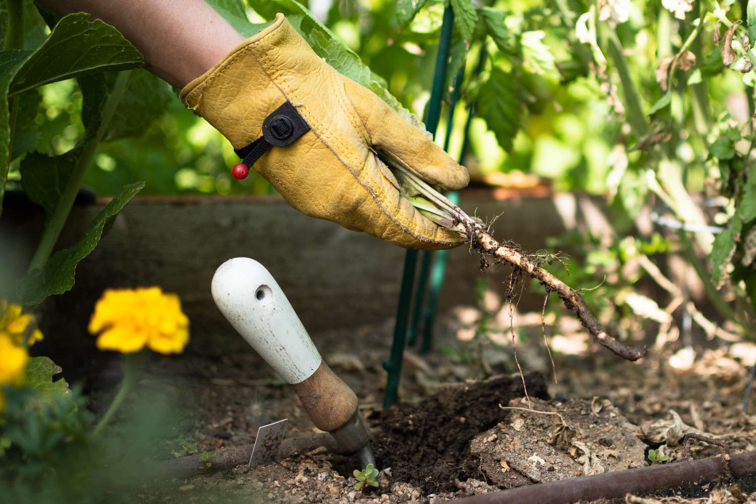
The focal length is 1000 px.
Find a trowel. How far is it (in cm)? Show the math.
Location: (289, 354)
Opposite edges: (225, 261), (373, 465)
Size in pixels = √((373 − 225)² + (465 − 261)²) = 252 px
Actual size ≈ 17.5 cm
Depth = focal length × actual size ÷ size in pixels = 1000 × 17.5 ÷ 252 = 69.4 cm
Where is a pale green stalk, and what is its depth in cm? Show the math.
Location: (77, 178)
Opposite edges: (32, 269), (127, 70)
Size in pixels = √((127 − 32)² + (269 − 70)²) = 221 px
Actual size ≈ 17.8 cm
Depth = focal length × actual size ÷ size in pixels = 1000 × 17.8 ÷ 221 = 80.5 cm
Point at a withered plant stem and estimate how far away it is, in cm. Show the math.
Location: (515, 260)
Opposite edges: (388, 160), (639, 357)
Size in pixels = √((639 − 388)² + (357 − 160)²) = 319 px
Actual size ≈ 23.6 cm
Depth = focal length × actual size ÷ size in pixels = 1000 × 23.6 ÷ 319 = 74.0 cm
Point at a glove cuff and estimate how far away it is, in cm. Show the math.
Location: (244, 84)
Opposite edges: (212, 124), (291, 25)
Size in pixels = √((291 − 212)² + (124 − 25)²) = 127 px
Actual size ≈ 8.8 cm
Depth = focal length × actual size ÷ size in pixels = 1000 × 8.8 ÷ 127 = 69.3 cm
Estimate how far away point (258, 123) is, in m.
0.709
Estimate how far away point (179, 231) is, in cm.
97.4
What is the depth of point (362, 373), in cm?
98.4
